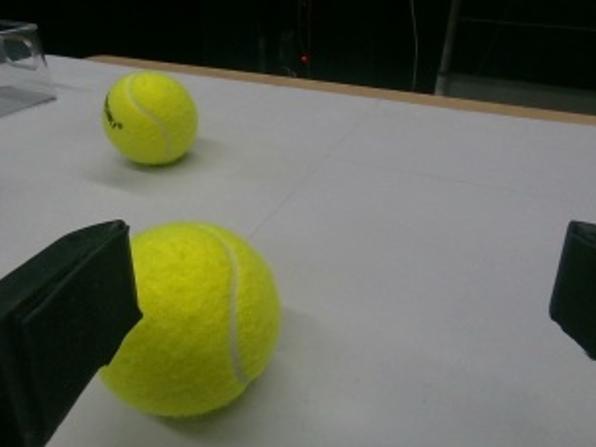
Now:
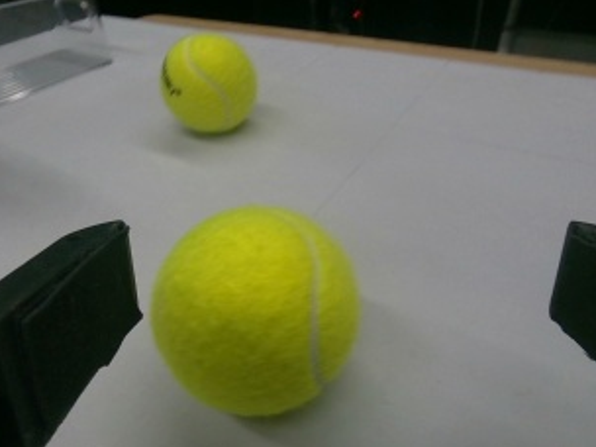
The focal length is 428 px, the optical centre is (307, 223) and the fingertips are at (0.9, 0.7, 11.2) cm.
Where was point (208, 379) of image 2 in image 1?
[134, 377]
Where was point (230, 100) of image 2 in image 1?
[171, 134]
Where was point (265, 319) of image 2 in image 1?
[186, 317]
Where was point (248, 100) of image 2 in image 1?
[188, 134]
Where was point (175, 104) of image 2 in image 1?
[116, 137]
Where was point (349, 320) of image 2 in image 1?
[268, 320]
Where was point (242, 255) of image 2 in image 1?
[165, 261]
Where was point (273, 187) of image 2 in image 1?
[211, 213]
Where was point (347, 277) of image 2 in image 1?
[267, 282]
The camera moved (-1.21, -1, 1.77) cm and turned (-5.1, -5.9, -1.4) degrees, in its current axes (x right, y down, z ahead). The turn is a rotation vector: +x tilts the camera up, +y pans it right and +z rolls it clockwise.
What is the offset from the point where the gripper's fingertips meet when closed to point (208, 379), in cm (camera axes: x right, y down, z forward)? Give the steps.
Match in image 1: (134, 377)
Lens distortion: small
With the camera's turn undone = (134, 377) rotated by (5.1, 5.9, 1.4) degrees = (184, 327)
Parallax in y = 327 − 379 = -52 px
Pixels from centre = 327 − 223 = 104 px
Depth = (focal length × move down − pixels from centre × move ahead) ÷ parallax = (428 × (-1) − 104 × 1.77) ÷ (-52) = (-428 − 184.08) ÷ (-52) = -612.08 ÷ (-52) = 11.8 cm
Right of the camera = (x − centre x) × depth ÷ focal length = (208 − 307) × 11.8 ÷ 428 = -2.7 cm
Down from the camera = (y − centre y) × depth ÷ focal length = (379 − 223) × 11.8 ÷ 428 = 4.3 cm
Offset = (right, down, depth) − fingertips = (-2.7, 4.3, 11.8) − (0.9, 0.7, 11.2) = (-3.6, 3.6, 0.6) cm
Is that point where the fingertips would close? no
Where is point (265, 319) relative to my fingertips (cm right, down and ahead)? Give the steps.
Match in image 1: (186, 317)
Lens distortion: small
With the camera's turn undone = (186, 317) rotated by (5.1, 5.9, 1.4) degrees = (232, 274)
Parallax in y = 274 − 319 = -45 px
Pixels from centre = 274 − 223 = 51 px
Depth = (focal length × move down − pixels from centre × move ahead) ÷ parallax = (428 × (-1) − 51 × 1.77) ÷ (-45) = (-428 − 90.27) ÷ (-45) = -518.27 ÷ (-45) = 11.5 cm
Right of the camera = (x − centre x) × depth ÷ focal length = (265 − 307) × 11.5 ÷ 428 = -1.1 cm
Down from the camera = (y − centre y) × depth ÷ focal length = (319 − 223) × 11.5 ÷ 428 = 2.6 cm
Offset = (right, down, depth) − fingertips = (-1.1, 2.6, 11.5) − (0.9, 0.7, 11.2) = (-2.0, 1.9, 0.3) cm
Is that point where the fingertips would close? no
